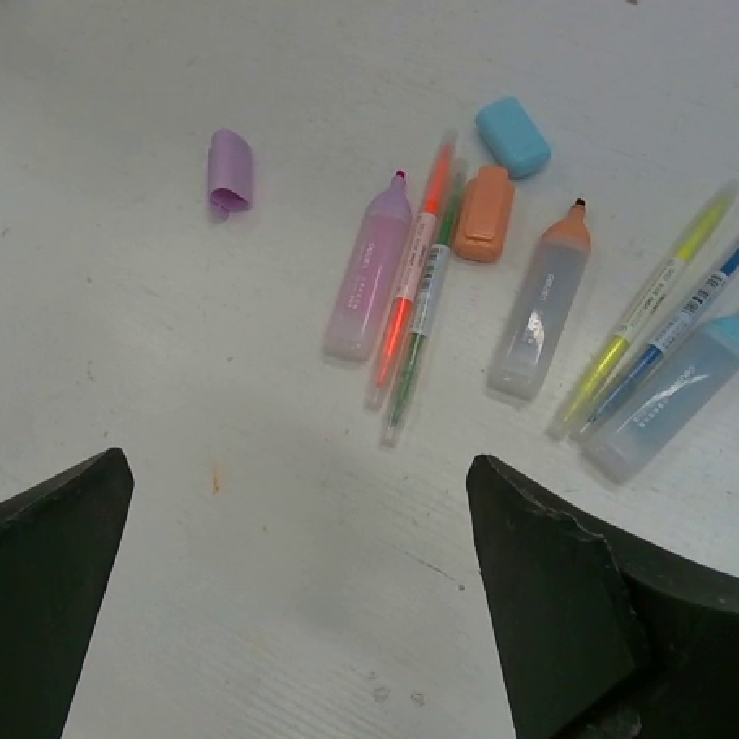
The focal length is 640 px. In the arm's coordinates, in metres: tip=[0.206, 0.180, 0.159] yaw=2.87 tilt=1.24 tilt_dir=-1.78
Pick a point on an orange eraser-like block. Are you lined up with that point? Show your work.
Orange eraser-like block: at (491, 190)
Spot straight below the gripper: (362, 546)
Error right in the picture ≈ 0.067 m
Error up in the picture ≈ 0.164 m
Picture right, in the arm's axes = (cos(yaw), sin(yaw)) = (cos(2.87), sin(2.87)) = (-0.963, 0.268)
Picture up, in the arm's axes = (-sin(yaw), cos(yaw)) = (-0.268, -0.963)
Move = error right × picture right + error up × picture up = 0.067 × (-0.963, 0.268) + 0.164 × (-0.268, -0.963) = (-0.108, -0.140) m
New position = tip + move = (0.206, 0.180) + (-0.108, -0.140) = (0.098, 0.040) m
Length of the move = √((-0.108)² + (-0.140)²) = 0.177 m
Lined up (within 0.02 m)? 0.177 ≥ 0.02, so no
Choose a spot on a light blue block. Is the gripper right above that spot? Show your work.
Light blue block: at (505, 125)
Spot straight below the gripper: (362, 546)
Error right in the picture ≈ 0.078 m
Error up in the picture ≈ 0.201 m
Picture right, in the arm's axes = (cos(yaw), sin(yaw)) = (cos(2.87), sin(2.87)) = (-0.963, 0.268)
Picture up, in the arm's axes = (-sin(yaw), cos(yaw)) = (-0.268, -0.963)
Move = error right × picture right + error up × picture up = 0.078 × (-0.963, 0.268) + 0.201 × (-0.268, -0.963) = (-0.129, -0.173) m
New position = tip + move = (0.206, 0.180) + (-0.129, -0.173) = (0.077, 0.007) m
Length of the move = √((-0.129)² + (-0.173)²) = 0.216 m
Lined up (within 0.02 m)? 0.216 ≥ 0.02, so no
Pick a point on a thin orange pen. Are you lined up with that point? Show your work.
Thin orange pen: at (426, 223)
Spot straight below the gripper: (362, 546)
Error right in the picture ≈ 0.036 m
Error up in the picture ≈ 0.155 m
Picture right, in the arm's axes = (cos(yaw), sin(yaw)) = (cos(2.87), sin(2.87)) = (-0.963, 0.268)
Picture up, in the arm's axes = (-sin(yaw), cos(yaw)) = (-0.268, -0.963)
Move = error right × picture right + error up × picture up = 0.036 × (-0.963, 0.268) + 0.155 × (-0.268, -0.963) = (-0.076, -0.140) m
New position = tip + move = (0.206, 0.180) + (-0.076, -0.140) = (0.130, 0.040) m
Length of the move = √((-0.076)² + (-0.140)²) = 0.159 m
Lined up (within 0.02 m)? 0.159 ≥ 0.02, so no
